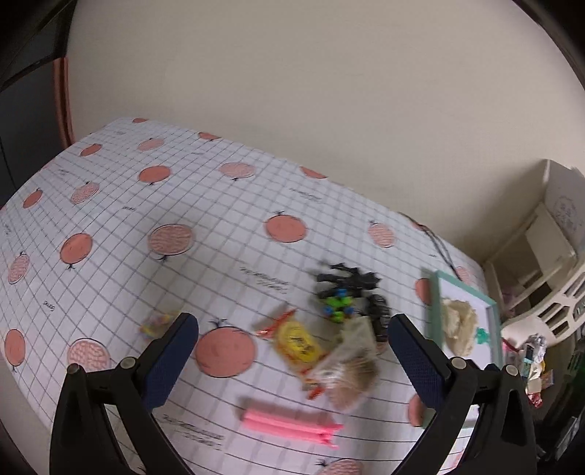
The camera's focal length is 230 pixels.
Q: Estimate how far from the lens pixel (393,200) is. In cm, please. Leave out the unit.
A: 55.5
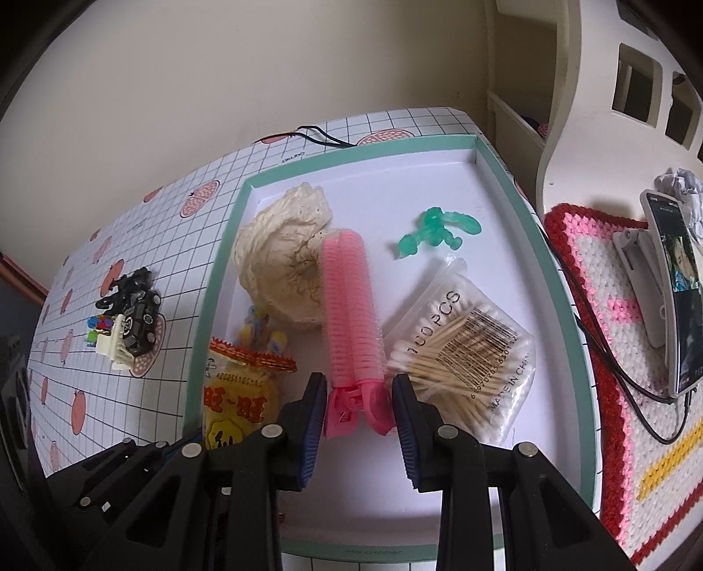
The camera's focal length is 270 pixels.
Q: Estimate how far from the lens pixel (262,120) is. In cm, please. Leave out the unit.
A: 36.7
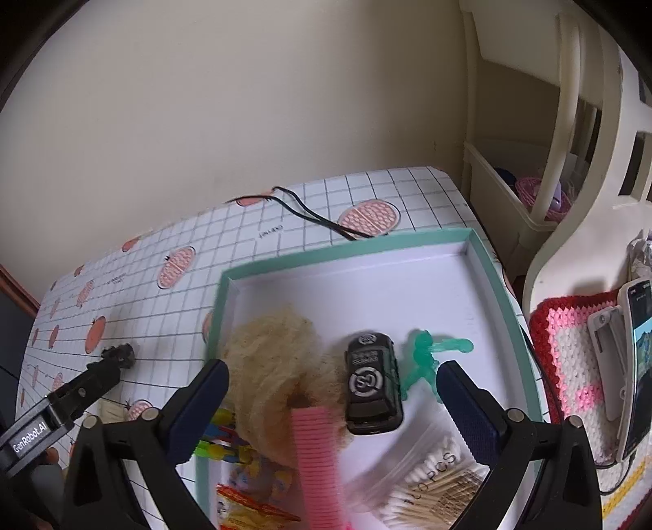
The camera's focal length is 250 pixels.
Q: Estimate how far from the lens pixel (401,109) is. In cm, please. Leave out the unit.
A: 29.6
